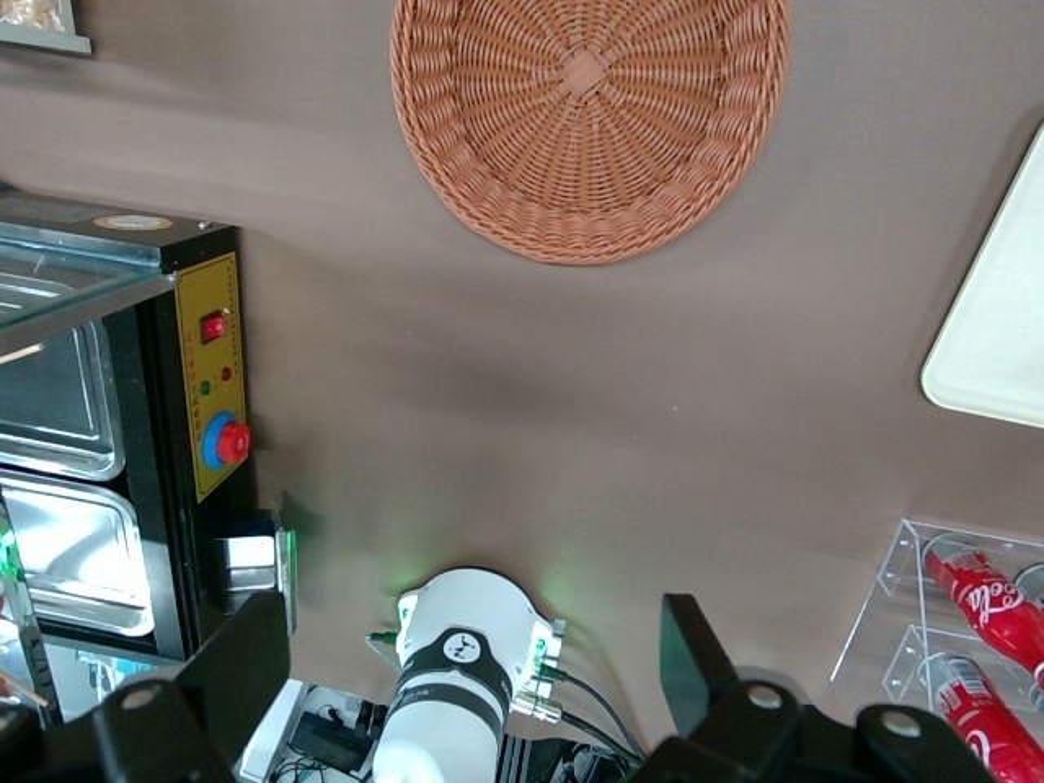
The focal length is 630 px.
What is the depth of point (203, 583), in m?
0.674
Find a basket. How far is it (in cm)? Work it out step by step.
Position in the image: (591, 115)
Endpoints: (403, 132), (767, 132)
Span in pixels = 767 - 403 = 364 px
Actual span ~ 27.9 cm
Depth = focal length * actual span / span in pixels = 630 * 27.9 / 364 = 48.3 cm
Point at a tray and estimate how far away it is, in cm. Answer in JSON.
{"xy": [995, 343], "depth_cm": 56.0}
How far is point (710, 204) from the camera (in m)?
0.498
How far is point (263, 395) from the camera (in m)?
0.688
